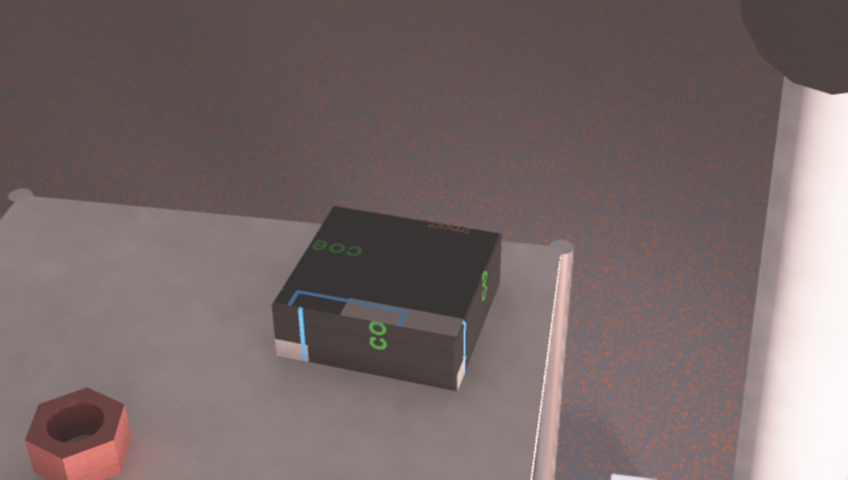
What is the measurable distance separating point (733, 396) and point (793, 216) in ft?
2.77

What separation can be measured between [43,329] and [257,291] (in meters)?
0.09

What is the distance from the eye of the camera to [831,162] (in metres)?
0.55

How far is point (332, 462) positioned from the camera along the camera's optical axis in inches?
17.49

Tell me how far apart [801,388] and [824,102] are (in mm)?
166

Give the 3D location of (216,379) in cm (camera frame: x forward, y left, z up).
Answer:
(48.1, 8.3, -5.6)

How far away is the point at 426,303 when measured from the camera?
475 mm

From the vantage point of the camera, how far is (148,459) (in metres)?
0.45

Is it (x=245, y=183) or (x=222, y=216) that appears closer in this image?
(x=222, y=216)

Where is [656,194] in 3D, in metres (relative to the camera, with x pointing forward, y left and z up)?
(1.721, -0.333, 0.065)

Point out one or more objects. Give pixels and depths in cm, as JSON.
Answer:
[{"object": "nut", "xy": [72, 424], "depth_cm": 45.1}]

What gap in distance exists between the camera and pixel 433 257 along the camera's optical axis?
499 millimetres

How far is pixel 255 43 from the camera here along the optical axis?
2.11 metres

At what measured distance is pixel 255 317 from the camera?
512 mm

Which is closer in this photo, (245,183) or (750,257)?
(750,257)

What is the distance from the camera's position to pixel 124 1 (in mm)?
2255

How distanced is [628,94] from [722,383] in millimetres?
688

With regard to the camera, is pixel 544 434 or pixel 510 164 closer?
pixel 544 434
